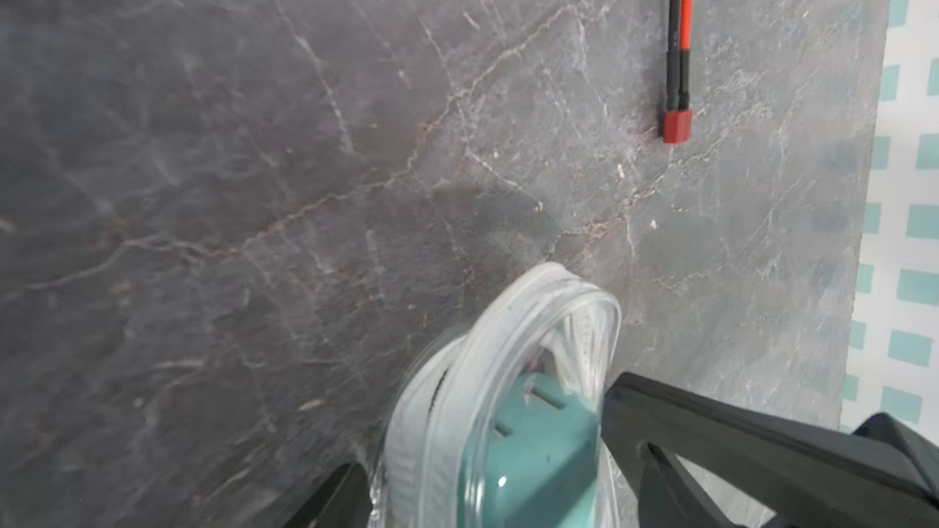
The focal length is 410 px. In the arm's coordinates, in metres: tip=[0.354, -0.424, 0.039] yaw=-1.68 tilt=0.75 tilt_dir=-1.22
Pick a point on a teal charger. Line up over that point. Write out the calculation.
Teal charger: pixel (527, 504)
Going straight down, the gripper lands at: (499, 488)
Offset right in the picture ~ 0.006 m
Offset up in the picture ~ -0.004 m
Picture right, in the arm's axes = (cos(yaw), sin(yaw)) = (cos(-1.68), sin(-1.68)) = (-0.109, -0.994)
Picture up, in the arm's axes = (-sin(yaw), cos(yaw)) = (0.994, -0.109)
Move = offset right * picture right + offset up * picture up = 0.006 * (-0.109, -0.994) + (-0.004) * (0.994, -0.109) = (-0.005, -0.006) m
Target = tip + move = (0.354, -0.424) + (-0.005, -0.006) = (0.349, -0.430) m
Length of the move = sqrt((-0.005)**2 + (-0.006)**2) = 0.008 m
Lined up before the move (within 0.02 m)? 0.008 < 0.02, so yes
